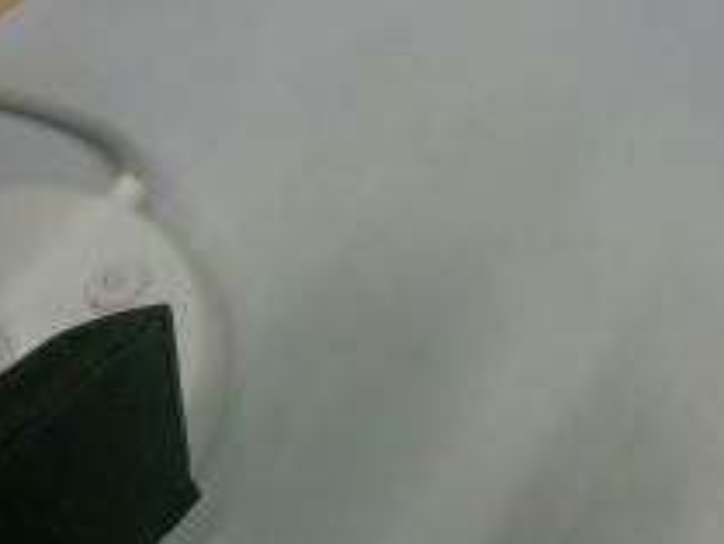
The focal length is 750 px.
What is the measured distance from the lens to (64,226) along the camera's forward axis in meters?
0.225

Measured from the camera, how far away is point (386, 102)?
0.916 feet

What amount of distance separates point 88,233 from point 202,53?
0.359ft

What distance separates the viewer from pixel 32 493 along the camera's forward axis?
0.228 feet

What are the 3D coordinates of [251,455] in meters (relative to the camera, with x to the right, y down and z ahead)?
(-0.030, 0.051, 0.213)

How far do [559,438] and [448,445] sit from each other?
0.031 meters

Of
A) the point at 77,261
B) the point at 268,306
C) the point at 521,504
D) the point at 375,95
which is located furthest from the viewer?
the point at 375,95

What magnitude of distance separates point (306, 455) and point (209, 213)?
93mm

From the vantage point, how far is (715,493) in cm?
18.8

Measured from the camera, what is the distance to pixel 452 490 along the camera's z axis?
0.200 metres

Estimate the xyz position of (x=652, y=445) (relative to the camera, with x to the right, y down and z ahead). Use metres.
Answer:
(0.081, 0.048, 0.198)

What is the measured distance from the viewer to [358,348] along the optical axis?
0.743 ft

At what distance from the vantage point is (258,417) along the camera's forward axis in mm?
219

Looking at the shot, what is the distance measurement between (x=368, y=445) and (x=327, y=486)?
1.6 cm

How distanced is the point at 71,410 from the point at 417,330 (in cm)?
15.9

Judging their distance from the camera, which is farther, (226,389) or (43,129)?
(43,129)

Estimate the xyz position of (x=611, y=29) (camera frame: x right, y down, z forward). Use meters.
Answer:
(0.098, -0.095, 0.287)

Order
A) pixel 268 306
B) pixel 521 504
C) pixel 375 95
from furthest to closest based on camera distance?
pixel 375 95, pixel 268 306, pixel 521 504

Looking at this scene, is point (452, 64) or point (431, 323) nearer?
point (431, 323)

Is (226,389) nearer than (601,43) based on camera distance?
Yes

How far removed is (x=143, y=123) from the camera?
287mm

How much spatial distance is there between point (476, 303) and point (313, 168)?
0.078m

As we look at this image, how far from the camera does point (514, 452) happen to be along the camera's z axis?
0.203 m
